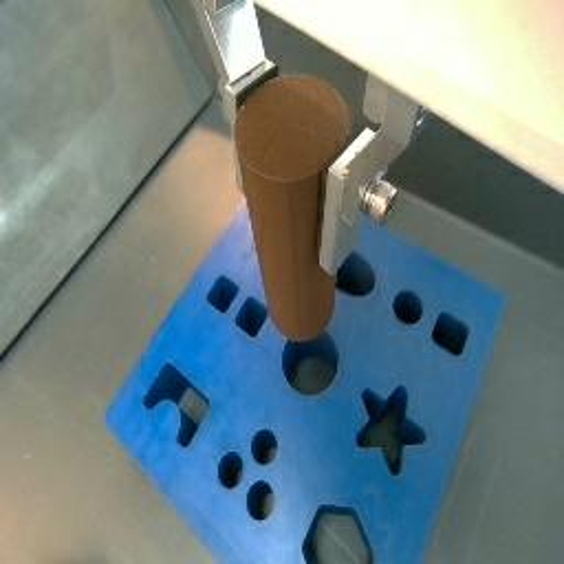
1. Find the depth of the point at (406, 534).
209 millimetres
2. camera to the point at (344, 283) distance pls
321 millimetres
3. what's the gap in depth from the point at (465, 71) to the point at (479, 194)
246 millimetres
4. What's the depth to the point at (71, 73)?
402 millimetres
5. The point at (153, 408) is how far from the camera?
266 millimetres
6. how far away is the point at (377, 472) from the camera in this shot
225 millimetres
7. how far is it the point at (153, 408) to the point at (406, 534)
189 millimetres
